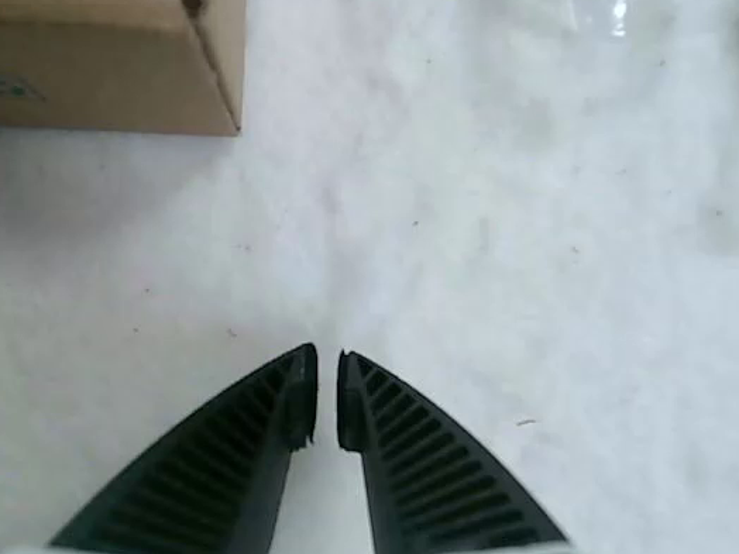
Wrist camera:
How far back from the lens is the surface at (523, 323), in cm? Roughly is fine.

16

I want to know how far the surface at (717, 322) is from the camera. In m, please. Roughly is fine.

0.16

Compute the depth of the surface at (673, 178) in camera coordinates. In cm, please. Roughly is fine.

16

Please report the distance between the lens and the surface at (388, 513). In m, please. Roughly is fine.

0.09

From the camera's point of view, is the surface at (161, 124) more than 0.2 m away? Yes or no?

No.

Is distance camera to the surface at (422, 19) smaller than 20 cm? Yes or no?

Yes.

